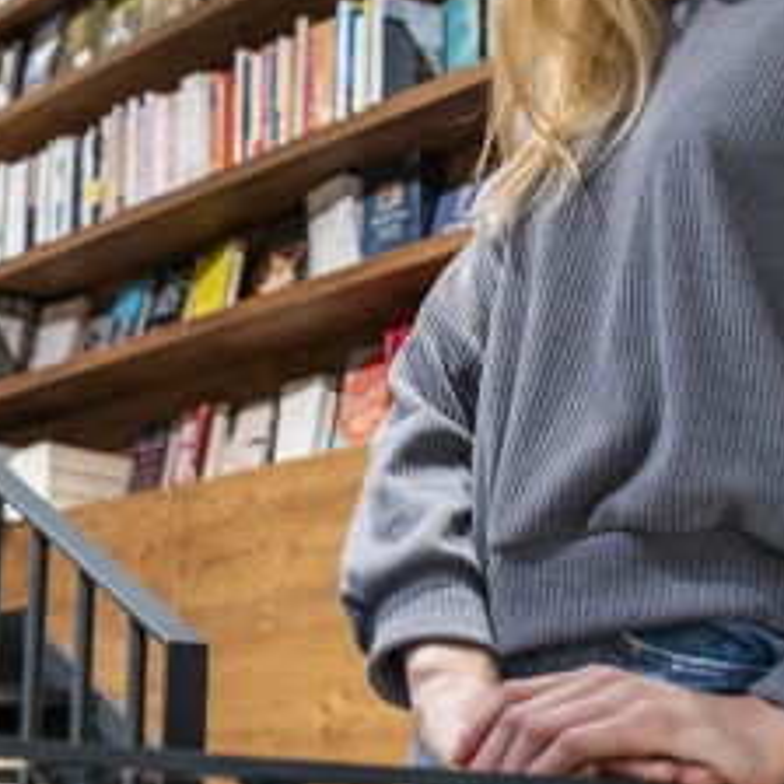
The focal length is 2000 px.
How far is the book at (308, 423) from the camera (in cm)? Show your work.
Opposite edges: (310, 376), (301, 458)
Actual size ≈ 14.0 cm
Size in pixels = √((310 - 301)² + (458 - 376)²) = 82 px
Depth = focal length · actual size / size in pixels = 2000 · 14.0 / 82 = 341.5 cm
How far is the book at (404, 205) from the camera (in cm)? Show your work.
Opposite edges: (400, 155), (400, 247)
Actual size ≈ 15.2 cm
Size in pixels = 247 - 155 = 92 px
Depth = focal length · actual size / size in pixels = 2000 · 15.2 / 92 = 330.4 cm
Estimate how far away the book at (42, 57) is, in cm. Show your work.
Opposite edges: (65, 12), (19, 93)
Actual size ≈ 20.4 cm
Size in pixels = √((65 - 19)² + (93 - 12)²) = 93 px
Depth = focal length · actual size / size in pixels = 2000 · 20.4 / 93 = 438.7 cm
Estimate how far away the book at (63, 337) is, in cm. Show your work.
Opposite edges: (87, 297), (28, 369)
Actual size ≈ 19.5 cm
Size in pixels = √((87 - 28)² + (369 - 297)²) = 93 px
Depth = focal length · actual size / size in pixels = 2000 · 19.5 / 93 = 419.4 cm
